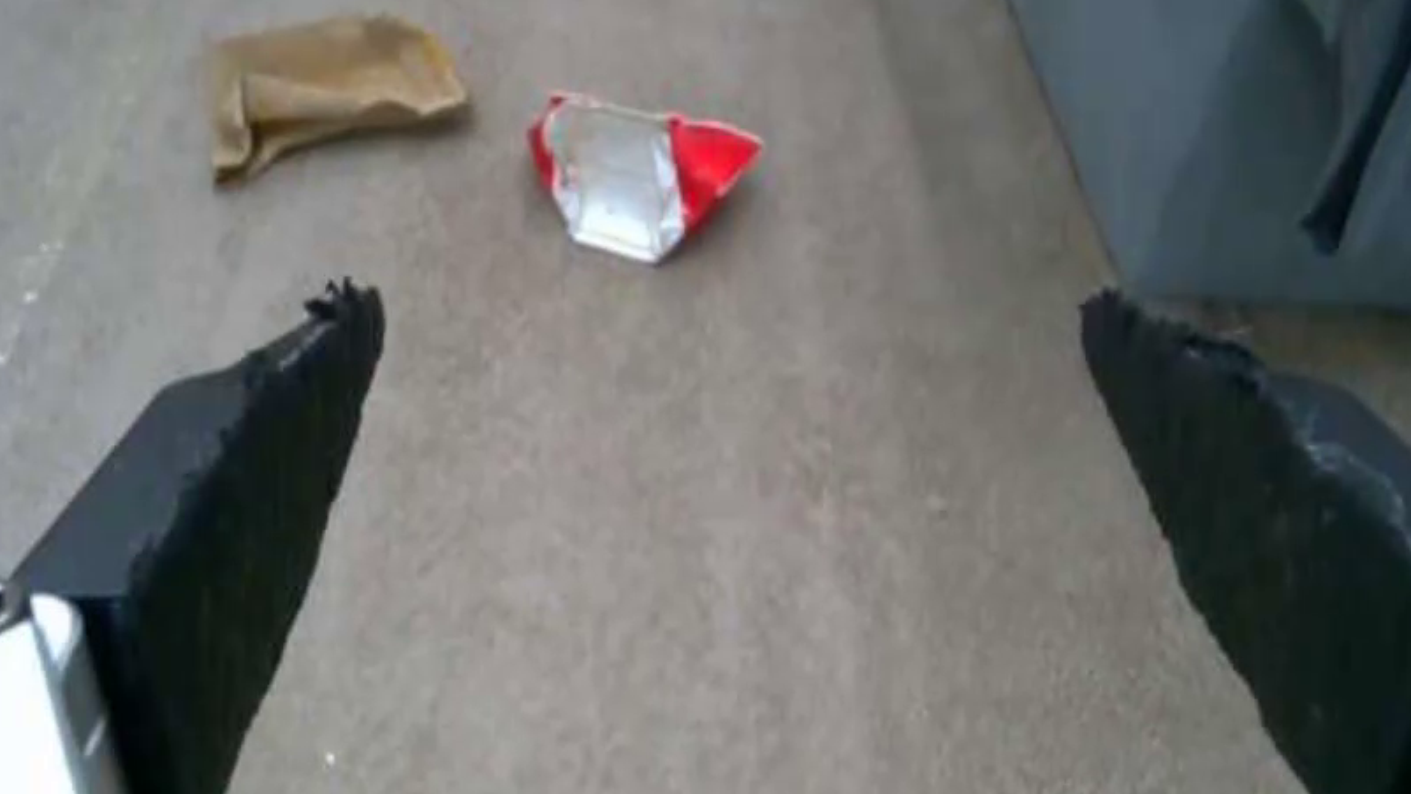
How far away does the crumpled brown paper bag sit from the point where this was shot?
[A] 51.7 inches
[B] 23.7 inches
Answer: [B] 23.7 inches
What depth does the camera see the red-and-white carton at?
[A] 4.5 inches
[B] 2.0 inches
[C] 9.8 inches
[D] 21.5 inches
Answer: [D] 21.5 inches
What does the crumpled brown paper bag measure lengthwise?
[A] 6.5 inches
[B] 11.2 inches
Answer: [A] 6.5 inches
